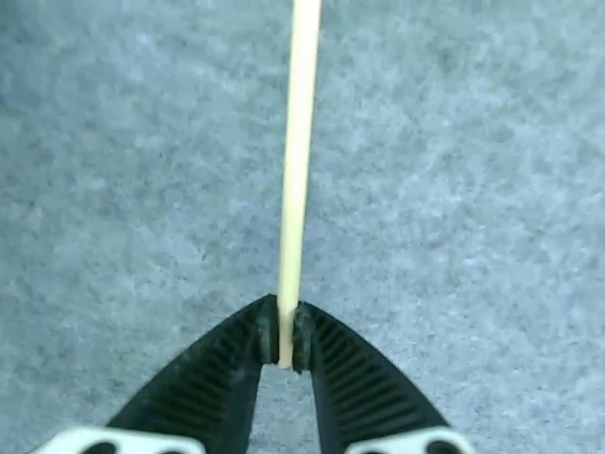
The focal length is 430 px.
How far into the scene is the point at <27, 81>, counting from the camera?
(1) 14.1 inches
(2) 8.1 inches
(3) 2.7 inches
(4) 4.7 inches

(4) 4.7 inches

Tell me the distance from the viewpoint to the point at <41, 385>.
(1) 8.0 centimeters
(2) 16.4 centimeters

(2) 16.4 centimeters

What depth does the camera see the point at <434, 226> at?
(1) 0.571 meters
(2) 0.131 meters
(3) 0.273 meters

(2) 0.131 meters

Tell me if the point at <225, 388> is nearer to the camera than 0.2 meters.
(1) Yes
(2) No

(1) Yes

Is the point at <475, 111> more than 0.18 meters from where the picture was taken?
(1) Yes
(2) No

(2) No

